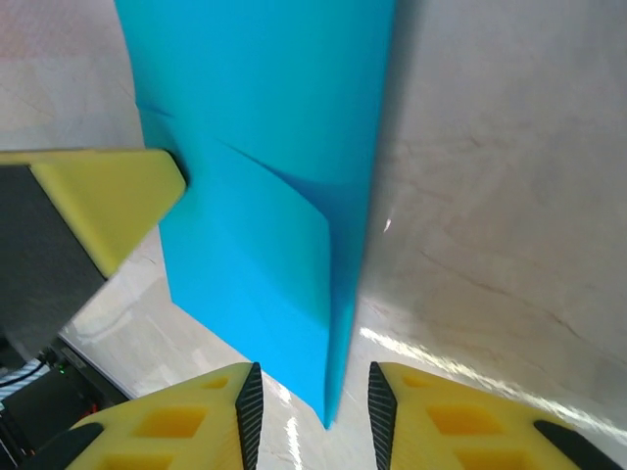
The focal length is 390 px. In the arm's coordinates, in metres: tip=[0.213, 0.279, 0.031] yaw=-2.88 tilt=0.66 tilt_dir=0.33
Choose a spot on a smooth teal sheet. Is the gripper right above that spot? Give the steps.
Smooth teal sheet: pixel (260, 90)
Where the gripper would land: (363, 330)
Error right in the picture ≈ -0.031 m
Error up in the picture ≈ 0.061 m
Picture right, in the arm's axes = (cos(yaw), sin(yaw)) = (cos(-2.88), sin(-2.88)) = (-0.966, -0.259)
Picture up, in the arm's axes = (-sin(yaw), cos(yaw)) = (0.259, -0.966)
Move = error right × picture right + error up × picture up = -0.031 × (-0.966, -0.259) + 0.061 × (0.259, -0.966) = (0.046, -0.051) m
New position = tip + move = (0.213, 0.279) + (0.046, -0.051) = (0.259, 0.228) m
Length of the move = √(0.046² + (-0.051)²) = 0.069 m
Lined up (within 0.02 m)? 0.069 ≥ 0.02, so no
